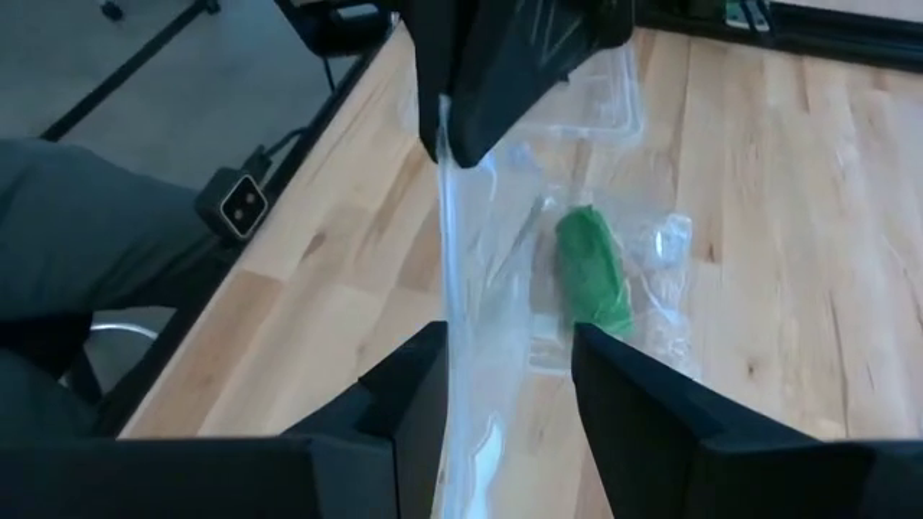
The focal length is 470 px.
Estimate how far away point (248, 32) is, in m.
1.887
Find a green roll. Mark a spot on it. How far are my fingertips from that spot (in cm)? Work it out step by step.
Where the fingertips would meet: at (514, 341), depth: about 10.9 cm
Green roll: at (592, 267), depth: about 35.5 cm
Ahead = object depth - fingertip depth = 35.5 - 10.9 = 24.6 cm
Right of the fingertips: about 8.3 cm
Down from the fingertips: about -1.4 cm
Straight-line distance = sqrt(ahead^2 + right^2 + down^2) = sqrt(24.6^2 + 8.3^2 + (-1.4)^2) = 26.0 cm
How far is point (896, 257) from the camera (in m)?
0.401
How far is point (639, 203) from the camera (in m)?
0.434
